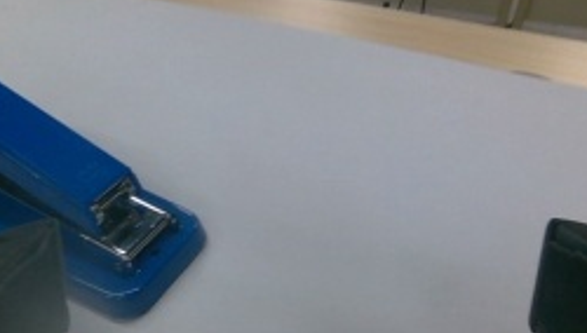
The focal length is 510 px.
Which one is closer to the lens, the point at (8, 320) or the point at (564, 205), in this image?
point at (8, 320)
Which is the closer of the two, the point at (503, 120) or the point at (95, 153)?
point at (95, 153)
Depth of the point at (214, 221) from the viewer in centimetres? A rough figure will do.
20
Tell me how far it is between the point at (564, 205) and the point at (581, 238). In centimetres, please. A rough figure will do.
14
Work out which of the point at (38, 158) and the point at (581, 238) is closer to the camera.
point at (581, 238)
